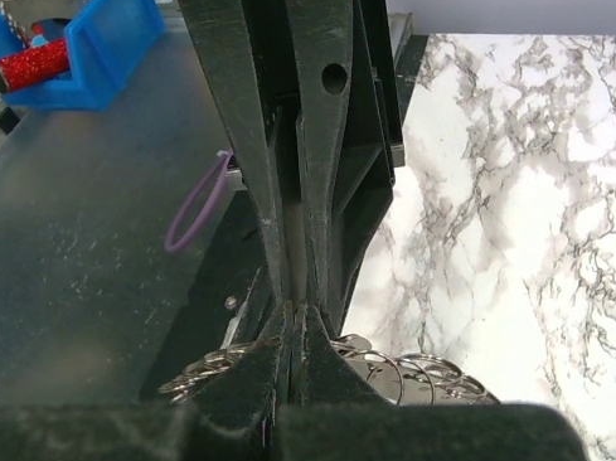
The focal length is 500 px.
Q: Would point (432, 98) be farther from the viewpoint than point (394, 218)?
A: Yes.
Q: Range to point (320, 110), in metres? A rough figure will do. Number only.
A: 0.16
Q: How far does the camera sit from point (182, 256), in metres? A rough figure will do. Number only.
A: 0.50
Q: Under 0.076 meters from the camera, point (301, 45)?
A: No.
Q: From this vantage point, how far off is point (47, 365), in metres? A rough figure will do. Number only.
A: 0.46
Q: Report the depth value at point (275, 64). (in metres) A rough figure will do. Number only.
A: 0.17
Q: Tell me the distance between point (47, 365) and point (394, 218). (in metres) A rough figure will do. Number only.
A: 0.36
